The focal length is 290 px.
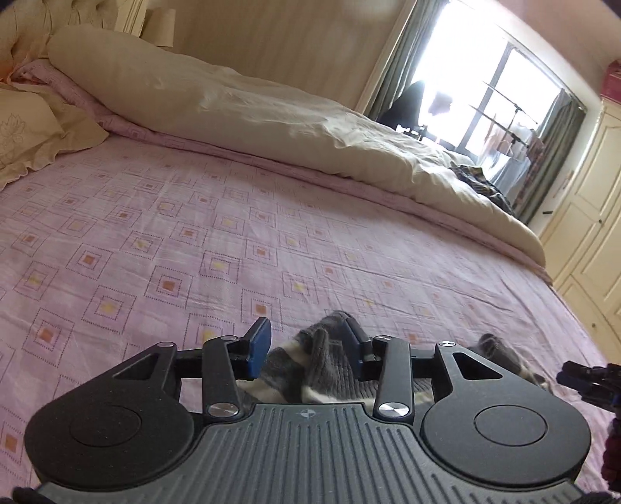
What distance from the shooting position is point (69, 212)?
9.35 inches

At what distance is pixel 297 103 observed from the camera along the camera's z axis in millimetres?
773

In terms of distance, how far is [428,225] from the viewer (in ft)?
2.099

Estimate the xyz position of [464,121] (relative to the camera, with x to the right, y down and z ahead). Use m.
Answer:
(1.450, -1.267, 2.150)

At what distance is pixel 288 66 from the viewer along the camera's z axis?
1.716 metres

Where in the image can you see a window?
(485,89)

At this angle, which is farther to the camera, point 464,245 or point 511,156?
point 511,156

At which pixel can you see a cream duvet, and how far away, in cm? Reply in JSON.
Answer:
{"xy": [252, 105], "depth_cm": 53.3}

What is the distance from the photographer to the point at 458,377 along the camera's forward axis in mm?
69

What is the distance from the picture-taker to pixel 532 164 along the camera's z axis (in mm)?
1880

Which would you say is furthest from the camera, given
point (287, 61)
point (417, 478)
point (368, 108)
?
point (368, 108)

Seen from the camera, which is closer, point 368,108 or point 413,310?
point 413,310

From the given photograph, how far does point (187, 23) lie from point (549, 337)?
2.607 meters

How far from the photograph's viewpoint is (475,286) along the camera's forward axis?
1.517ft

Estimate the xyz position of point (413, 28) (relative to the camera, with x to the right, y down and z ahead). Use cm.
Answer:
(87.2, -188.5, 168.1)

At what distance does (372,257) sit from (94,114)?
22.62 inches

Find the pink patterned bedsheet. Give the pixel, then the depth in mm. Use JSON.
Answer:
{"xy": [194, 233], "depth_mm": 297}

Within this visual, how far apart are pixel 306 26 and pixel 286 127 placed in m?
1.705

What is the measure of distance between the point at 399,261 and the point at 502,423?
39.0cm

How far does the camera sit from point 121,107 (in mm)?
411
